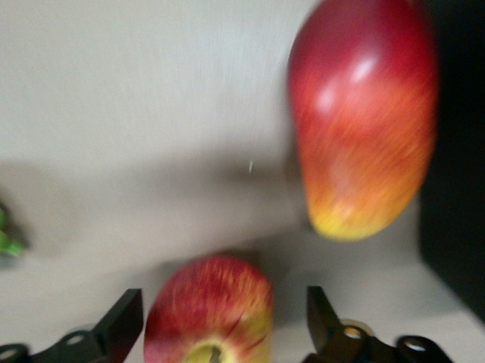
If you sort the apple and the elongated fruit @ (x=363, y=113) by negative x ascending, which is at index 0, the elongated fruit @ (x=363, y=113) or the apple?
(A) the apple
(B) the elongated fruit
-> (B)
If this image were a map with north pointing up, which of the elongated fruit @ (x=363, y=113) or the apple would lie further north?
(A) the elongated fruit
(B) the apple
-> (A)
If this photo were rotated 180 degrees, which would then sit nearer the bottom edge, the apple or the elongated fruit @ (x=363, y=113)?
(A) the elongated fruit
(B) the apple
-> (A)
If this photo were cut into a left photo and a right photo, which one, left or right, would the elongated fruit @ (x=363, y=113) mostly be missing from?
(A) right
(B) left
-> (B)
